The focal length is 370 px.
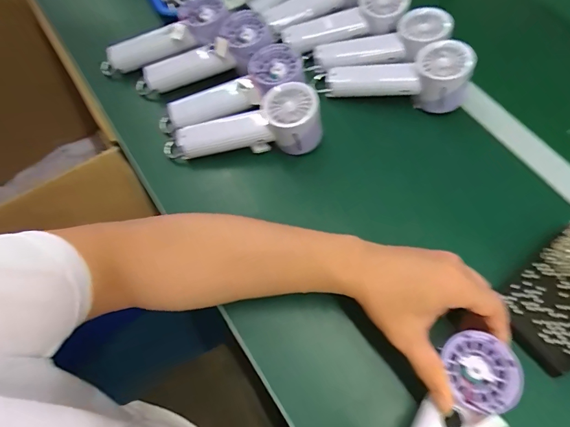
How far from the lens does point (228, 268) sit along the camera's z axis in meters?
0.360

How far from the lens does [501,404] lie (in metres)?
0.296

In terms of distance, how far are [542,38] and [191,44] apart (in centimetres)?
93.3

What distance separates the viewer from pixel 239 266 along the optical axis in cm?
35.9

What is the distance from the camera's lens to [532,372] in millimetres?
354

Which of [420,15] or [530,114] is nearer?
[420,15]

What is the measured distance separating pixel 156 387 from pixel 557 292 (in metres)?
0.479

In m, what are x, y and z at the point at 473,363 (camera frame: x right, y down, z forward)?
(0.163, 0.130, 0.314)

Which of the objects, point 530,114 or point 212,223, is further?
point 530,114

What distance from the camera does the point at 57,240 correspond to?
327mm

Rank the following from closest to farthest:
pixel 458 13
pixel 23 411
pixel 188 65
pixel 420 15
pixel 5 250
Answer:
pixel 23 411, pixel 5 250, pixel 420 15, pixel 188 65, pixel 458 13

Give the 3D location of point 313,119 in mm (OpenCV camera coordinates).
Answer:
(33, -106, 416)

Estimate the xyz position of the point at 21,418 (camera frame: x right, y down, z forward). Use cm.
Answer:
(-17.5, 13.7, 25.5)

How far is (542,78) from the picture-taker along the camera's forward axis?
998mm

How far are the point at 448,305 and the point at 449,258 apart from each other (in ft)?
0.142

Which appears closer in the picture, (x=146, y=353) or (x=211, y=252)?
(x=211, y=252)

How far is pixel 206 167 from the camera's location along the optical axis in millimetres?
482

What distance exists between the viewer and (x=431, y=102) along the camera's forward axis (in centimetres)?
45.7

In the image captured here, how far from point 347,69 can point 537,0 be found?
29.32 inches

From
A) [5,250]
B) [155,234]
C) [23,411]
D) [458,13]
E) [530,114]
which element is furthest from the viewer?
[530,114]

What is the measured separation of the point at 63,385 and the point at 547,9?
1206mm

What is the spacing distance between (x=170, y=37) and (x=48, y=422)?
454mm

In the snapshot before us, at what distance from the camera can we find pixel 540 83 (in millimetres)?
1007
